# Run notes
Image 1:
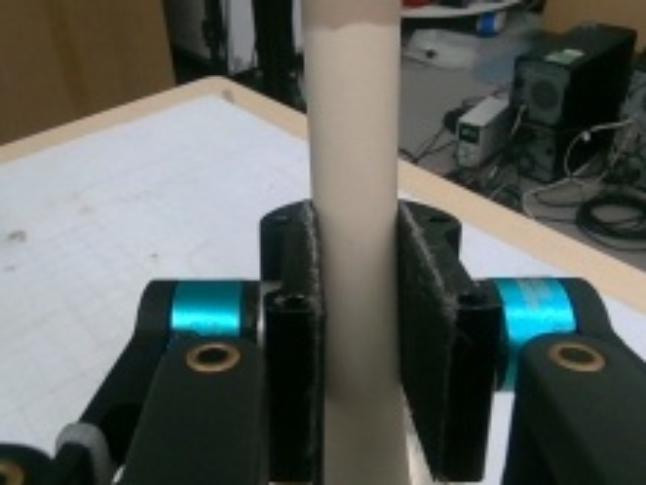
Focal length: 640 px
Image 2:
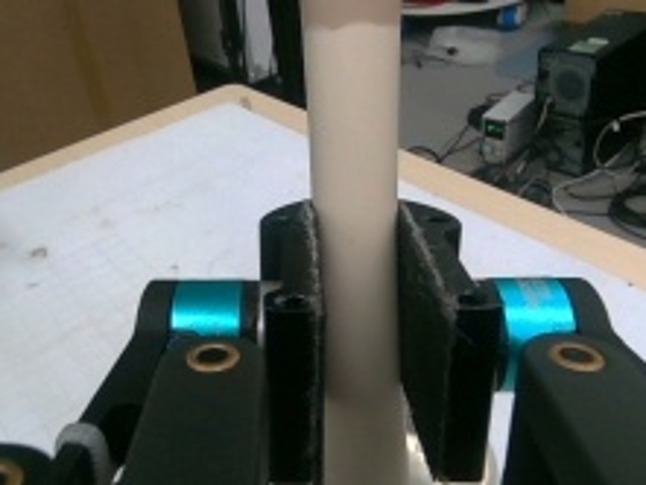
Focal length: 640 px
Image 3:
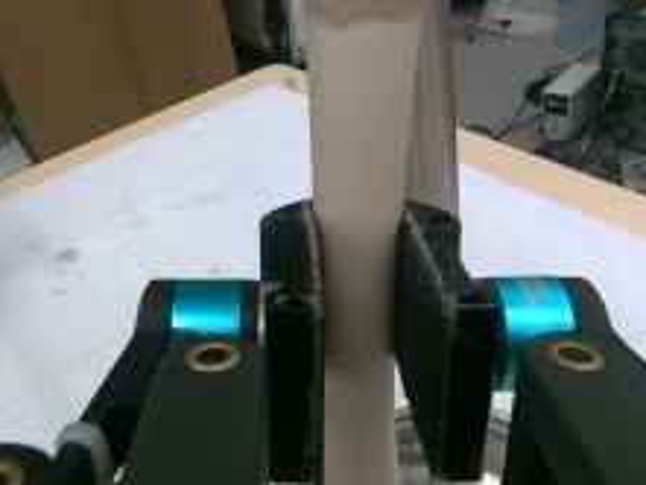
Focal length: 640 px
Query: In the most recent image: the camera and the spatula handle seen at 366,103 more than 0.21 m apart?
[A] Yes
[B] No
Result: B
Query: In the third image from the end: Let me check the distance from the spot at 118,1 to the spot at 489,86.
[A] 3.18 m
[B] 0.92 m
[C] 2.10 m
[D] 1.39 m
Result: D
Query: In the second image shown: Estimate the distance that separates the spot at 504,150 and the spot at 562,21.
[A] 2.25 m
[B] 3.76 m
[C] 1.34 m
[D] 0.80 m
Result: C
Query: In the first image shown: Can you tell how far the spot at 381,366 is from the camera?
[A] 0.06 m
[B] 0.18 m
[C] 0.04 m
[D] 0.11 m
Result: D
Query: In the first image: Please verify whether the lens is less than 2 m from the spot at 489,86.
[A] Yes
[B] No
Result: B
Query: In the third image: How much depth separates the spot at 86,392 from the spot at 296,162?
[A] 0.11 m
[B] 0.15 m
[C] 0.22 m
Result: C
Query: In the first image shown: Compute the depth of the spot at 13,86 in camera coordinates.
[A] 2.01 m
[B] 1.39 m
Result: A
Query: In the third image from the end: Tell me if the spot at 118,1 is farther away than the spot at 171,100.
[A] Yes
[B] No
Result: A
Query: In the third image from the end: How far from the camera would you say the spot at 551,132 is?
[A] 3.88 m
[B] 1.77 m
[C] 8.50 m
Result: B
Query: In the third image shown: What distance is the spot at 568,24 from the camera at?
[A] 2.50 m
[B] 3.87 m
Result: A
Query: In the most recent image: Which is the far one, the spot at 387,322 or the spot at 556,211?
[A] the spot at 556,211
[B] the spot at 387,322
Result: A
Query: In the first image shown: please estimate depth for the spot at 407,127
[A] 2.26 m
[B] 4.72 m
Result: A
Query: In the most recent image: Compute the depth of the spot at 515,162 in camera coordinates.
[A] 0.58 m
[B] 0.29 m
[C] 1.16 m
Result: A
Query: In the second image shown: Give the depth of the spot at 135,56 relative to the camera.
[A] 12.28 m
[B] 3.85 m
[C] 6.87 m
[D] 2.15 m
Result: D
